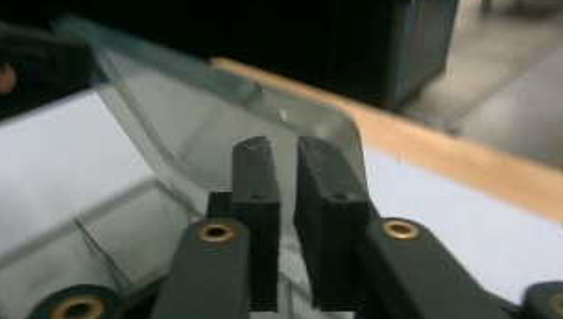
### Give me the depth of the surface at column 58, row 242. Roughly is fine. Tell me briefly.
About 26 centimetres from the camera.

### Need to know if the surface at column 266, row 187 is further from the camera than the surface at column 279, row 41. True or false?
False.

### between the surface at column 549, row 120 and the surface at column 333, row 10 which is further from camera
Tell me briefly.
The surface at column 549, row 120 is more distant.

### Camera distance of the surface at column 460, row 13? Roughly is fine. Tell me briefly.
Roughly 318 centimetres from the viewpoint.

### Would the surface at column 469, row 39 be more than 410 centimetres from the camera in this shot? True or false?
False.

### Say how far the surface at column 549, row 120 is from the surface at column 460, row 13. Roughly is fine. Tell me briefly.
It comes to 171 centimetres.

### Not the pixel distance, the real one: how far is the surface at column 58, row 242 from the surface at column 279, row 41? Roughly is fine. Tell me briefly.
My estimate is 125 centimetres.

